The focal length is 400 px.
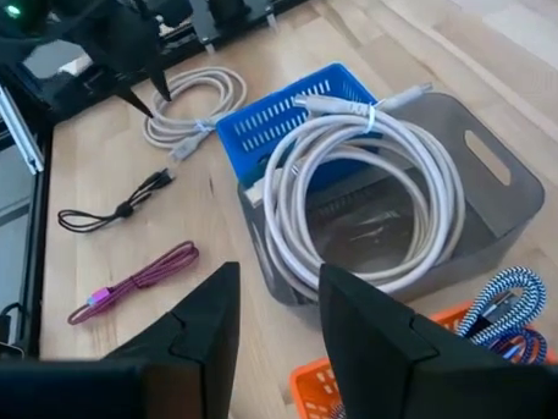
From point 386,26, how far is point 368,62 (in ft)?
0.248

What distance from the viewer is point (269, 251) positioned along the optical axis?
30.5cm

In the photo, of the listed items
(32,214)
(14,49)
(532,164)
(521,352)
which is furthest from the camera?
(32,214)

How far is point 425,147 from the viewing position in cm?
30.4

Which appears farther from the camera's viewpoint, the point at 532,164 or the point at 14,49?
the point at 532,164

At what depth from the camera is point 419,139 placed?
0.302 meters

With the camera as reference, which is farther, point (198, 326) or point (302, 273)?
point (302, 273)

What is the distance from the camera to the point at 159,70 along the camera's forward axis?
45.7 cm

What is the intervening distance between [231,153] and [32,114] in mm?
414

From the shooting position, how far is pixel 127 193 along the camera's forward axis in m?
0.498

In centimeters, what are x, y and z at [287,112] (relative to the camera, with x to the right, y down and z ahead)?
(0.9, -11.0, 45.6)

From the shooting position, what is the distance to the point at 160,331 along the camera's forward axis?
6.6 centimetres

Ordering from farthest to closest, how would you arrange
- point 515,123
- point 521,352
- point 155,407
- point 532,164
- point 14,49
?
1. point 515,123
2. point 532,164
3. point 14,49
4. point 521,352
5. point 155,407

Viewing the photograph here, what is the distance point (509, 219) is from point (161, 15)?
0.386 m

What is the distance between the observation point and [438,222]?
30.1 cm

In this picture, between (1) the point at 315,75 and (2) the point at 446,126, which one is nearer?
(2) the point at 446,126

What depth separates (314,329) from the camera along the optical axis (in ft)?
1.118

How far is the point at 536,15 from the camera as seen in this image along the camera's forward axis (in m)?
0.482

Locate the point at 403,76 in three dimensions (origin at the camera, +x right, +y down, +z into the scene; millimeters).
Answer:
(147, -158, 486)

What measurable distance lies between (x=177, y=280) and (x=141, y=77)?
15.32 inches

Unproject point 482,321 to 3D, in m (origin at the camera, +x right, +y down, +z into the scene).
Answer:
(0.124, 0.069, 0.253)

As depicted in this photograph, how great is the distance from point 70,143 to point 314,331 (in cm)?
49.0

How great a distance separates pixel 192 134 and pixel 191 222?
5.27 inches
